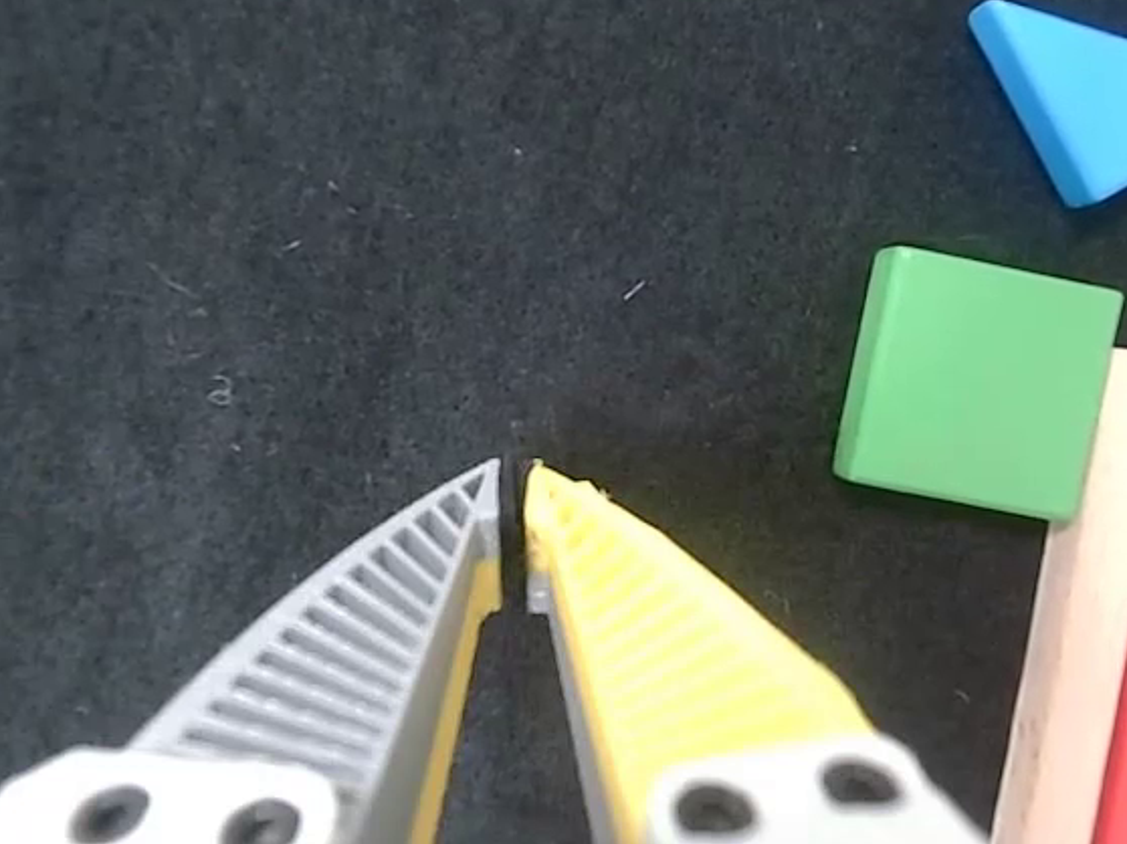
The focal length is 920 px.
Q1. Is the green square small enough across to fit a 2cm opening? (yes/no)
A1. no

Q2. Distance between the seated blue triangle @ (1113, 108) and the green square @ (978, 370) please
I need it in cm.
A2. 4.5

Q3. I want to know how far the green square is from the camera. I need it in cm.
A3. 13.6

